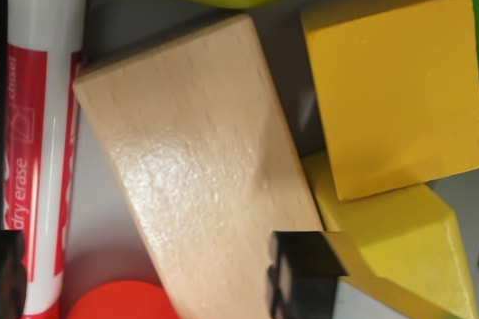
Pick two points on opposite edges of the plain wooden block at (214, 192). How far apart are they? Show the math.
Real size ≈ 4.4 cm
Edge pixels: (136, 225), (298, 158)
Apparent size = √((298 - 136)² + (225 - 158)²) = 175 px
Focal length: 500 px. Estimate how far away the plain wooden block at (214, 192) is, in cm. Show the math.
Depth = focal length · real size / apparent size = 500 · 4.4 / 175 = 12.6 cm
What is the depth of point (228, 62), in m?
0.117
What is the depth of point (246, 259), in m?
0.132
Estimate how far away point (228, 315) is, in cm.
13.7
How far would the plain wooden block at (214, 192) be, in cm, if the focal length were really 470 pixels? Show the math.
Depth = focal length · real size / apparent size = 470 · 4.4 / 175 = 11.8 cm
